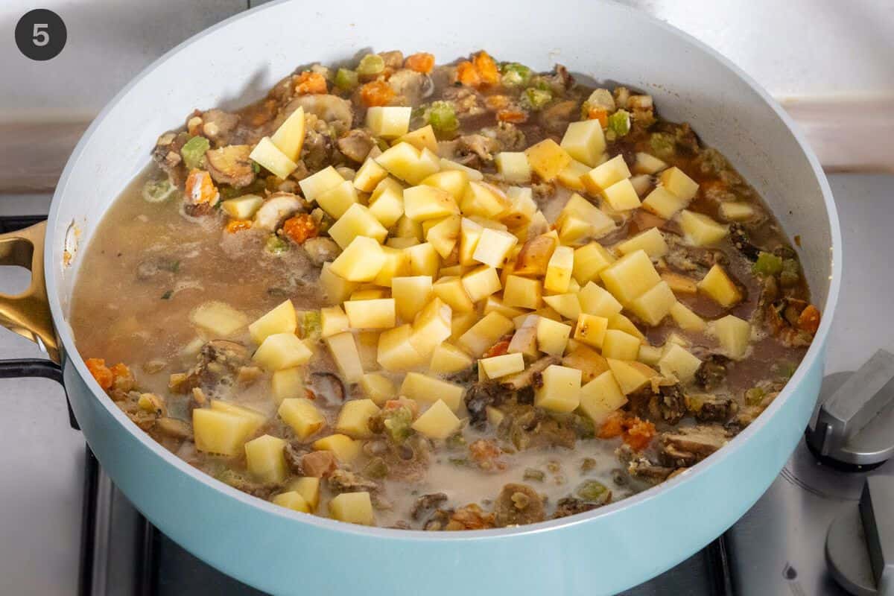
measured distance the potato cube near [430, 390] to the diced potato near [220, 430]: 3.1 inches.
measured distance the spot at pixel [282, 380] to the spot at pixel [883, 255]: 11.4 inches.
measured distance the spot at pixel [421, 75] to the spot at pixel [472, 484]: 8.7 inches.
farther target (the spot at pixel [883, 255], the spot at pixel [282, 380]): The spot at pixel [883, 255].
